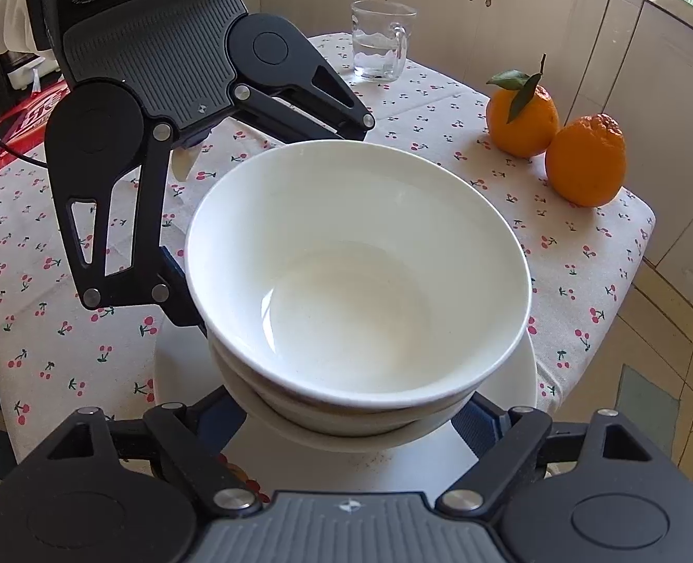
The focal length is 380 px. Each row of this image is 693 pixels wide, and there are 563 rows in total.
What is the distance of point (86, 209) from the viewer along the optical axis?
0.28 metres

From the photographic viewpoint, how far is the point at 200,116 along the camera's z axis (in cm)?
13.2

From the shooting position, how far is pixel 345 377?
0.393 feet

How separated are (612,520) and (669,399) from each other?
3.685ft

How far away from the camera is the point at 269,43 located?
14.3cm

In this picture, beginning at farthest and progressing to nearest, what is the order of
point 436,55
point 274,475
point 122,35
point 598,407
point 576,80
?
point 436,55 > point 576,80 > point 598,407 > point 274,475 > point 122,35

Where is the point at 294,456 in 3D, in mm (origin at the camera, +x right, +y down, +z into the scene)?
(-26, 85, 175)

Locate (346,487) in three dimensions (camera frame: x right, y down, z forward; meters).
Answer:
(0.000, 0.099, 0.168)

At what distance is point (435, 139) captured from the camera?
0.36m

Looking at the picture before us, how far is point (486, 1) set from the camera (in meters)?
0.87

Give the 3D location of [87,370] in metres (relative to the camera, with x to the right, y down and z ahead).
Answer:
(-0.162, 0.054, 0.198)

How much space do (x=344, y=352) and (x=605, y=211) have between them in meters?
0.34

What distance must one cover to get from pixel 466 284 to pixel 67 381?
0.768 ft

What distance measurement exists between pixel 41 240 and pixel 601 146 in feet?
1.62

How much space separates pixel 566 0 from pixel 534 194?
2.806ft

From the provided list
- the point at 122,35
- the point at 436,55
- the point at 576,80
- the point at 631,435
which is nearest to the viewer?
the point at 631,435

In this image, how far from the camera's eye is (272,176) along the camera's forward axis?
126mm

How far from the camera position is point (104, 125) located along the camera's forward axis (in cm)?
11.2

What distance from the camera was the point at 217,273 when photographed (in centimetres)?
10.8

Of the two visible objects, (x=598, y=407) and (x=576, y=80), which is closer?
(x=598, y=407)

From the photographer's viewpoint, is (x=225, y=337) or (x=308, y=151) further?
(x=308, y=151)

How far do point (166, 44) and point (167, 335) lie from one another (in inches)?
6.53
